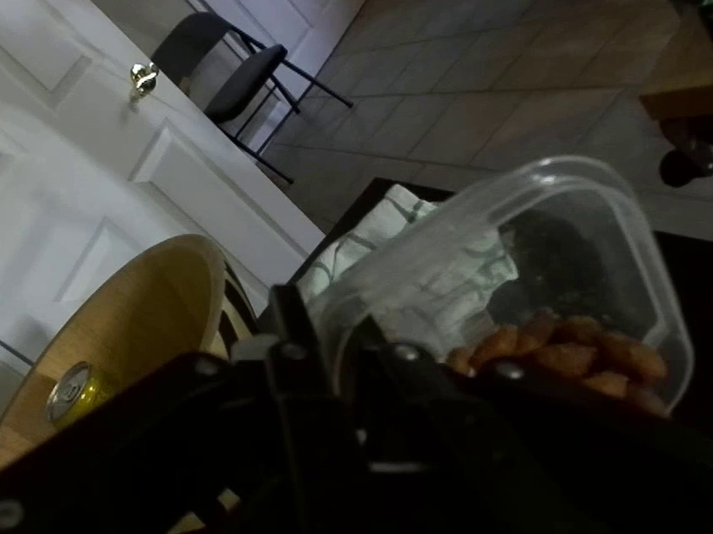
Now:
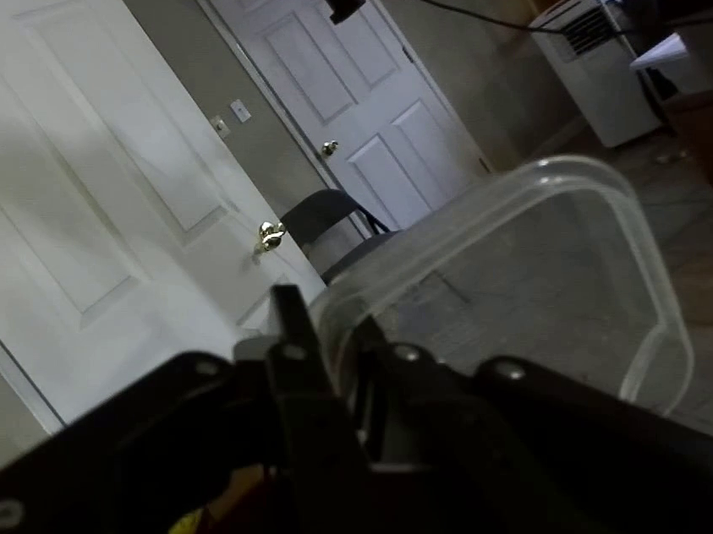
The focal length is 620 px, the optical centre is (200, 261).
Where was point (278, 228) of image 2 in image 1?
[150, 69]
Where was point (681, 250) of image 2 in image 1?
[536, 20]
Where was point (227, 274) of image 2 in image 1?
[106, 129]
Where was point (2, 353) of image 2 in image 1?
out of view
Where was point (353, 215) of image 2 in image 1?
[226, 36]
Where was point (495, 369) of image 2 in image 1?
on the gripper
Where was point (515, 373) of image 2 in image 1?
on the gripper
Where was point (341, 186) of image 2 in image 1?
[209, 6]
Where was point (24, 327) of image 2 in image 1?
out of view
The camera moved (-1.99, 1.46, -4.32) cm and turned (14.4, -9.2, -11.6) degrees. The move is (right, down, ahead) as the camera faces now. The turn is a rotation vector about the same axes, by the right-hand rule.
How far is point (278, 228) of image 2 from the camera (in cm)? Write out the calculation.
Match in image 1: (150, 69)
Lens distortion: small
Corrected for the turn = (150, 69) rotated by (-14.4, 9.2, 11.6) degrees = (272, 234)
Disparity in x = 272 - 278 = -6 px, too small to triangulate
Estimated depth ~ 157.6 cm
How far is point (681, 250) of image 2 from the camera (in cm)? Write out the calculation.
Match in image 1: (536, 20)
Lens distortion: small
Corrected for the turn = (536, 20) rotated by (-14.4, 9.2, 11.6) degrees = (685, 254)
Disparity in x = 685 - 681 = 4 px, too small to triangulate
Estimated depth ~ 221.1 cm
